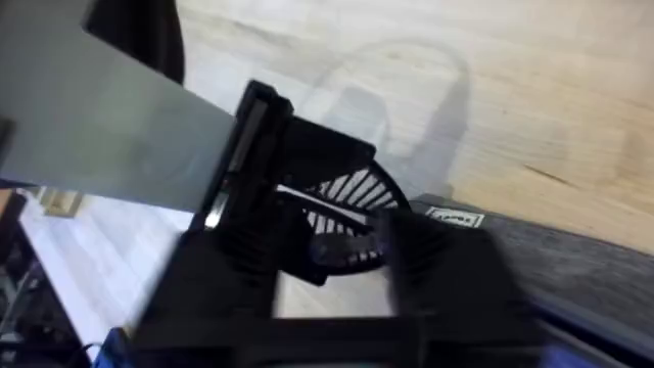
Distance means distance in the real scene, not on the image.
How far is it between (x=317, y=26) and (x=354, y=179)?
10.78 inches

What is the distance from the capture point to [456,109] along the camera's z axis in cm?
31.6

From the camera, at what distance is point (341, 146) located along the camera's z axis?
0.214 metres

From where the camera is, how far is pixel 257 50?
1.568 feet

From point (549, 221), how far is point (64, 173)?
0.920 ft

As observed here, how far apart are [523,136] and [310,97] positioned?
0.219 m

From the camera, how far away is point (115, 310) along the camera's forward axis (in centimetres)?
50.6

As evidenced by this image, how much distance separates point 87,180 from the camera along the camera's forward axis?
0.146m

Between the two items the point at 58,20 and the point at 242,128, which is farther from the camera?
the point at 242,128

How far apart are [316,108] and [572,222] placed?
25.5 centimetres

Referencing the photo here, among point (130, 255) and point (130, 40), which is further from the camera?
point (130, 255)

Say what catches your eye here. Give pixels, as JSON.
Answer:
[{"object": "bag", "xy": [582, 271]}]

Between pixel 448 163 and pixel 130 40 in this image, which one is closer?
pixel 130 40

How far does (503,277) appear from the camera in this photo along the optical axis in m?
0.122

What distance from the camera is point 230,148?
19.9 centimetres

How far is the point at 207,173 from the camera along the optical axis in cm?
19.4

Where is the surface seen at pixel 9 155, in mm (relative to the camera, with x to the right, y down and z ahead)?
(-101, -7, 117)

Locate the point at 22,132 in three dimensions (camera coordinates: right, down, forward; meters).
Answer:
(-0.098, -0.015, 0.118)
